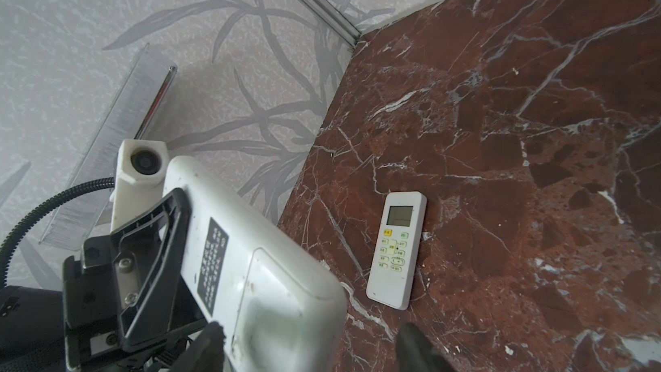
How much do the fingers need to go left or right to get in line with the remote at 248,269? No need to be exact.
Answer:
left by 20 mm
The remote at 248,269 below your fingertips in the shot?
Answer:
no
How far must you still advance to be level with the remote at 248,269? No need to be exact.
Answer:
~13 mm
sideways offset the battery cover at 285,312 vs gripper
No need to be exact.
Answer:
left by 5 mm
